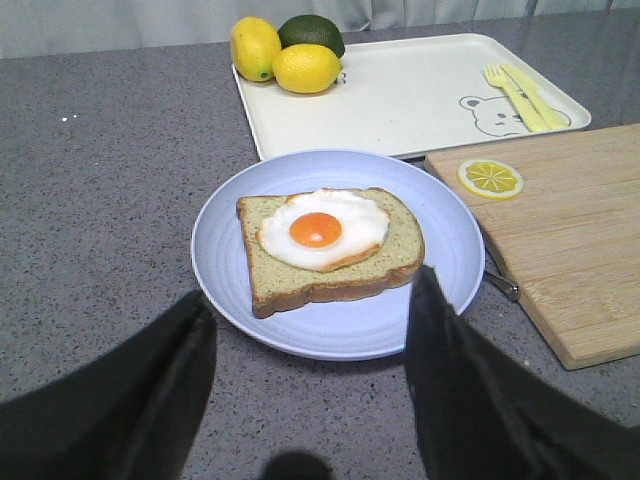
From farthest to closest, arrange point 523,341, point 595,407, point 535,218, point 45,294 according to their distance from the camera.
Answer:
point 535,218 → point 45,294 → point 523,341 → point 595,407

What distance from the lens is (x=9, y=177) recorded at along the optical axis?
0.482 m

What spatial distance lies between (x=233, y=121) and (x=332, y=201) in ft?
0.701

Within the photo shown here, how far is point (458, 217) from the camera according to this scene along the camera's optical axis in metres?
0.409

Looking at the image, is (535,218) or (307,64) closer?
(535,218)

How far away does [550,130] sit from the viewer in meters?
0.532

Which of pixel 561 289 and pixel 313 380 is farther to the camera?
pixel 561 289

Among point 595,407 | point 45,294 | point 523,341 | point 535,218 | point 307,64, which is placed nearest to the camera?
point 595,407

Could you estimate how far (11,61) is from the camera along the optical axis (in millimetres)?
669

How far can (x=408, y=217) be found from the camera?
16.15 inches

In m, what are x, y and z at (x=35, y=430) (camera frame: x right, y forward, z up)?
(-0.037, 0.063, -0.027)

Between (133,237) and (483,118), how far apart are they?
0.402 m

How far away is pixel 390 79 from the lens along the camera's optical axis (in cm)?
64.0

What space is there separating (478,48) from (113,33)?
0.516 metres

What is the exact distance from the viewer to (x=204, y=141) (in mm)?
534

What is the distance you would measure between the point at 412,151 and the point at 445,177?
0.181 ft

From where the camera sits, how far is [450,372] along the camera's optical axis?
0.094 m

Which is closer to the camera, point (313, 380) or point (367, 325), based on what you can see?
point (313, 380)

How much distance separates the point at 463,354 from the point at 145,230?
0.384 metres

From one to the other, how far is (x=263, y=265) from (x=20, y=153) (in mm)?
320

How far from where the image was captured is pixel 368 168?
0.462 meters

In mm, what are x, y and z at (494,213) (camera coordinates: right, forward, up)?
(150, 425, 4)

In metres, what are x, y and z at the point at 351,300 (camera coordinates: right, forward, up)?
(0.023, 0.370, -0.063)
